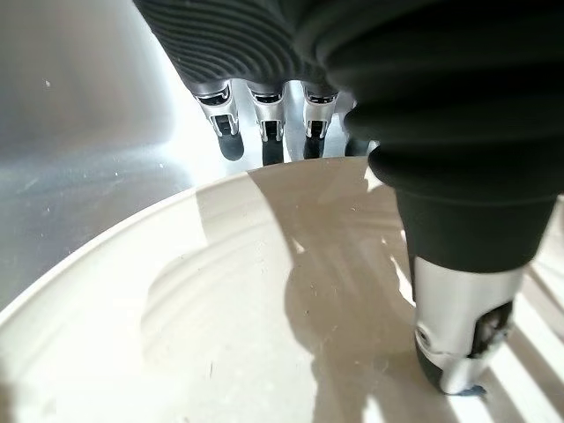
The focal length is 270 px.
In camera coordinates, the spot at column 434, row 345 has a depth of 7.9 centimeters.
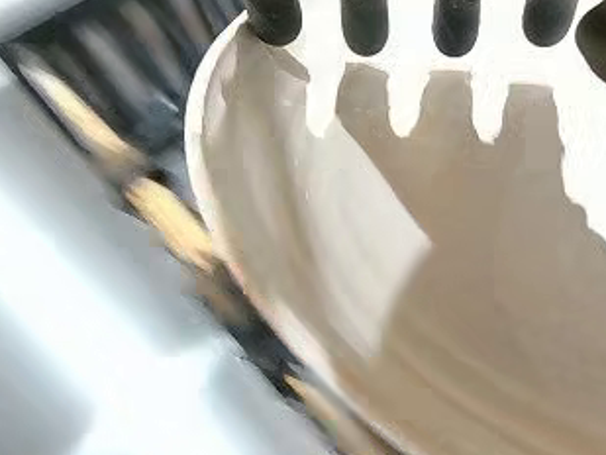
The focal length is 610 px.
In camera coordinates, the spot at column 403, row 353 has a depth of 13.1 centimeters.
